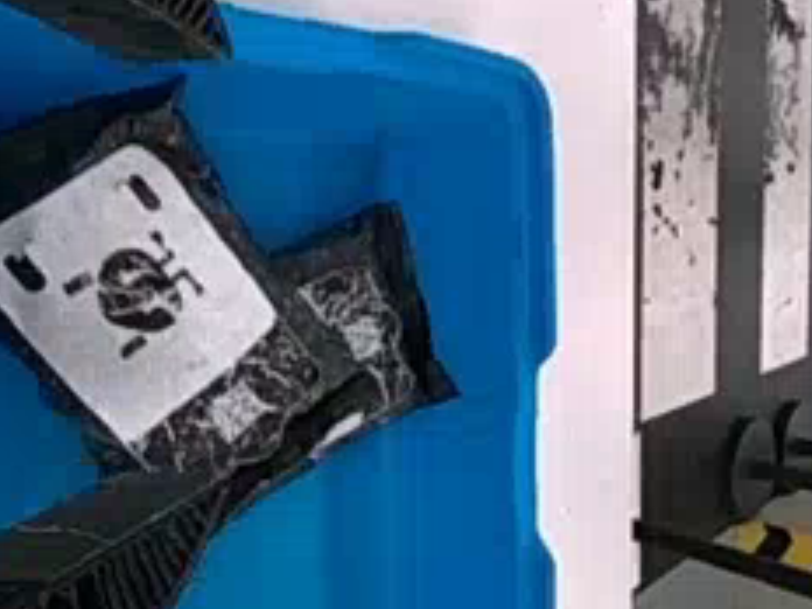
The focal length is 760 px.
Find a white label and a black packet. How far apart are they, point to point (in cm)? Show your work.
White label: at (110, 274), depth ≈ 19.9 cm
Black packet: at (131, 323), depth ≈ 20.2 cm
Difference in the image plane ≈ 1.4 cm
Depth difference = 20.2 − 19.9 = 0.3 cm
Distance = √(difference in the image plane² + depth difference²) = √(1.4² + 0.3²) = 1.4 cm
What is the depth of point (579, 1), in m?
0.436
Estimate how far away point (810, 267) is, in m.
2.758
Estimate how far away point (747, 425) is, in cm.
239.7
